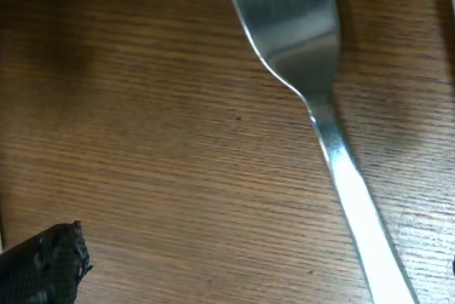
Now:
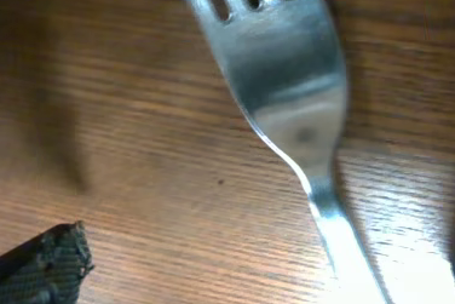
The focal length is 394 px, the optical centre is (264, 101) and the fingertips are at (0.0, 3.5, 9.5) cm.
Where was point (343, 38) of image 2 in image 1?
out of view
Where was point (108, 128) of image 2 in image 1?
[144, 77]
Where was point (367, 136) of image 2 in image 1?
[356, 70]
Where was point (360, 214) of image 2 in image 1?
[354, 140]
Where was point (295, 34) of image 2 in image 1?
out of view
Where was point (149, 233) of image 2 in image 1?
[177, 170]
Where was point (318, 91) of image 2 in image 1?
[318, 34]
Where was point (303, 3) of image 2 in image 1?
out of view
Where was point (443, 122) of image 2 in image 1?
[415, 56]
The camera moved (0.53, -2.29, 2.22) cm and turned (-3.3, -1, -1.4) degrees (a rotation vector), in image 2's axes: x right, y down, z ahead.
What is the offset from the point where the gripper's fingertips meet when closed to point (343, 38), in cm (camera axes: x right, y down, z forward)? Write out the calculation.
Same point in image 1: out of view, so can't triangulate
Estimated depth ~ 8.5 cm
Right of the camera = (x - centre x) * depth / focal length = (343 - 264) * 8.5 / 394 = 1.7 cm
Down from the camera = (y - centre y) * depth / focal length = (38 - 101) * 8.5 / 394 = -1.4 cm
From the fingertips = (right, down, depth) - fingertips = (1.7, -1.4, 8.5) - (0.0, 3.5, 9.5) = (1.7, -4.9, -1.0) cm
If I closed now, would that point be between the fingertips? no
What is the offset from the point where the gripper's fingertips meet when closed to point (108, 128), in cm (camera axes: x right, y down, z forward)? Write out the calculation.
Same point in image 1: (144, 77)
Lens distortion: small
Without the rotation = (144, 77) rotated by (3.3, 1, 1.4) degrees = (152, 51)
Shift in y = 51 - 128 = -77 px
Pixels from centre = 51 - 101 = -50 px
Depth = (focal length * move down - pixels from centre * move ahead) / shift = (394 * (-2.29) - (-50) * 2.22) / (-77) = (-902.26 - (-111)) / (-77) = -791.26 / (-77) = 10.3 cm
Right of the camera = (x - centre x) * depth / focal length = (108 - 264) * 10.3 / 394 = -4.1 cm
Down from the camera = (y - centre y) * depth / focal length = (128 - 101) * 10.3 / 394 = 0.7 cm
From the fingertips = (right, down, depth) - fingertips = (-4.1, 0.7, 10.3) - (0.0, 3.5, 9.5) = (-4.1, -2.8, 0.8) cm
If I closed now, would that point be between the fingertips? no
